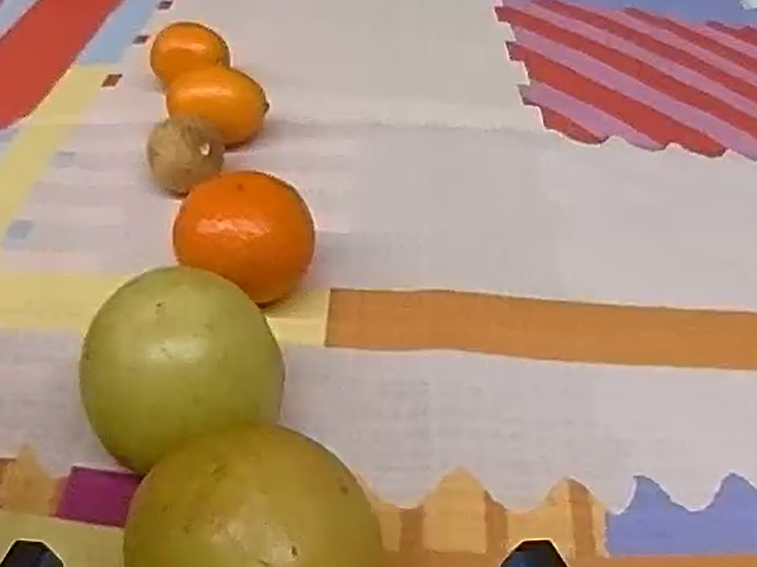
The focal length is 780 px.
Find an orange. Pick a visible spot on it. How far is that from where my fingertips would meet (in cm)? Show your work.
Where the fingertips would meet: pixel (288, 558), depth ~ 12.9 cm
Orange: pixel (244, 227), depth ~ 20.9 cm
Forward = object depth - fingertip depth = 20.9 - 12.9 = 8.0 cm
Right of the fingertips ~ -1.1 cm
Down from the fingertips ~ -6.8 cm
Distance = sqrt(forward**2 + right**2 + down**2) = sqrt(8.0**2 + (-1.1)**2 + (-6.8)**2) = 10.6 cm
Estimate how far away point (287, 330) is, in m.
0.22
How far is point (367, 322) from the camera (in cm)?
22.4
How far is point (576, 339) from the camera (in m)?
0.22
